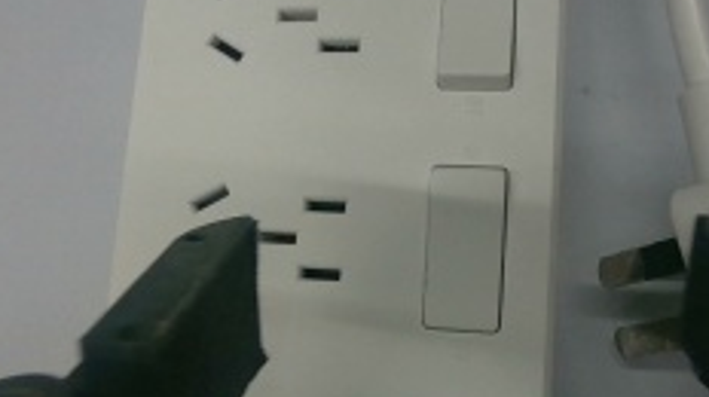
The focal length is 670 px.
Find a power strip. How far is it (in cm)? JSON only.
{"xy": [346, 108], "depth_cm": 12.6}
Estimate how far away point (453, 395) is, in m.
0.116
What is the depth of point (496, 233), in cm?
11.8
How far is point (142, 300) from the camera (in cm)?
7.4
